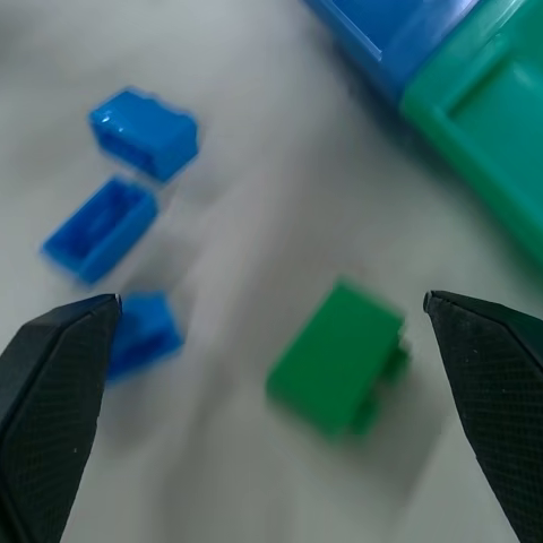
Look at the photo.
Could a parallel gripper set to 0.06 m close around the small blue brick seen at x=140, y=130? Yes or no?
yes

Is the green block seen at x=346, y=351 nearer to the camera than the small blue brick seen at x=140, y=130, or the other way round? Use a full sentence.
Weighing the small blue brick seen at x=140, y=130 against the green block seen at x=346, y=351 for camera distance, the nearer is the green block.

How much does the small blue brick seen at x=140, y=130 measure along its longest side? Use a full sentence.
Measured end to end, the small blue brick seen at x=140, y=130 is approximately 0.035 m.

